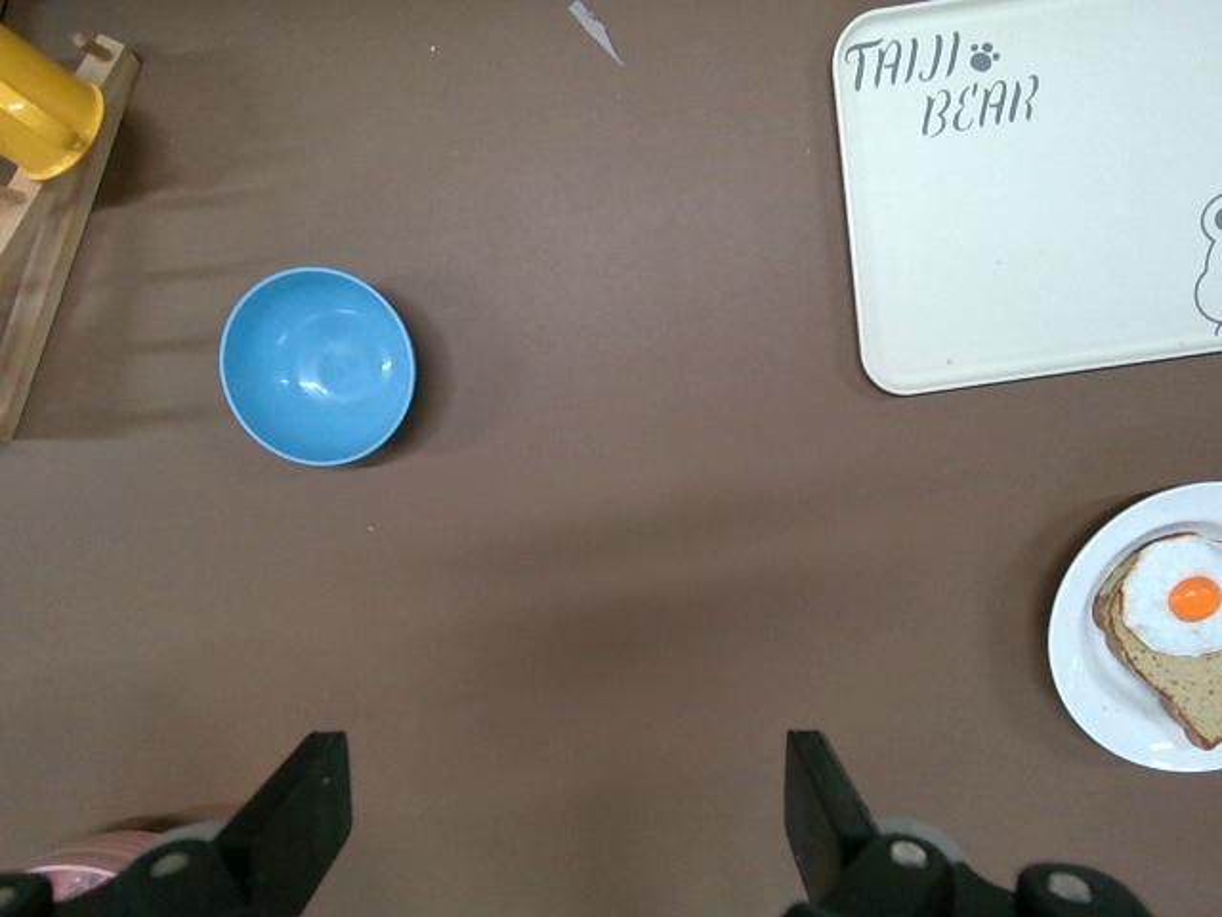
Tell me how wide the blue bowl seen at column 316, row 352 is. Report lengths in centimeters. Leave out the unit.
13.7

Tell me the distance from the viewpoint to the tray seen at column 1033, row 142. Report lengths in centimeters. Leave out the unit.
51.7

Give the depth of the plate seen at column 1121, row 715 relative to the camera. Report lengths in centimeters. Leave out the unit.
55.5

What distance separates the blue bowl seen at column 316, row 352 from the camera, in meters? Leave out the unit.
0.549

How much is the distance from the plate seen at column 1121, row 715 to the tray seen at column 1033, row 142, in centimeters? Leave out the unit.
42.8

